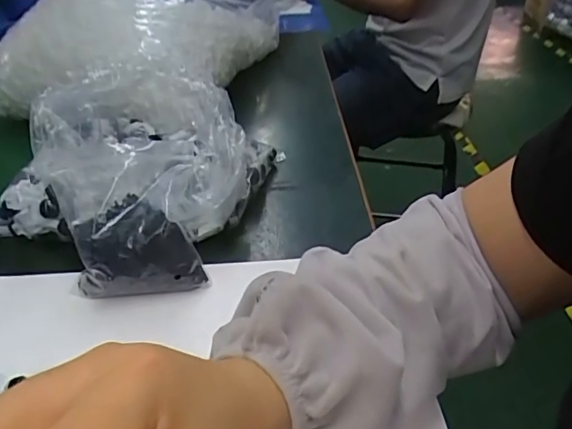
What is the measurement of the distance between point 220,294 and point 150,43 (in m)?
0.302

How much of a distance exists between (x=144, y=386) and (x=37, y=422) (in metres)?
0.034

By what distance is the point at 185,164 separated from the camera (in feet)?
1.279

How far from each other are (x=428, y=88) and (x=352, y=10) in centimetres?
23.0

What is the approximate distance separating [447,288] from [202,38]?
424mm

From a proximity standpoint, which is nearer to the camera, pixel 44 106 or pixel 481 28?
pixel 44 106

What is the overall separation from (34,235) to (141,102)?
0.167 m

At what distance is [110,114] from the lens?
20.15 inches

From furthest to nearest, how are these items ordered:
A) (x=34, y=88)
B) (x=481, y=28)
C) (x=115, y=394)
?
1. (x=481, y=28)
2. (x=34, y=88)
3. (x=115, y=394)

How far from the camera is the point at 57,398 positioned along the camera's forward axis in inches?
6.52

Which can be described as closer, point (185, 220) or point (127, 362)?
point (127, 362)

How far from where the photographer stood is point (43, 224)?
0.423m

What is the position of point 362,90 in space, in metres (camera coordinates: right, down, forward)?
(0.163, -0.264, 1.100)

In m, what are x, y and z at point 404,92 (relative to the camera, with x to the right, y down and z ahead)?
(0.257, -0.264, 1.119)

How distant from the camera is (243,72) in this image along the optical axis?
68.0 cm

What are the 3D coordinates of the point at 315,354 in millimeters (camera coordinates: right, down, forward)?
(13, 61, 227)

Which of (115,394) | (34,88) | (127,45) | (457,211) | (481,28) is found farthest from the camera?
(481,28)

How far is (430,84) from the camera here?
108.0 centimetres

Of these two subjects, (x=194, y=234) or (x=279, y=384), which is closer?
(x=279, y=384)

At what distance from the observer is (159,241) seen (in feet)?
1.174

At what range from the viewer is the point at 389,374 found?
0.225m

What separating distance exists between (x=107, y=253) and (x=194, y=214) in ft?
0.249

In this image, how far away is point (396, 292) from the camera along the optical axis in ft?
0.884
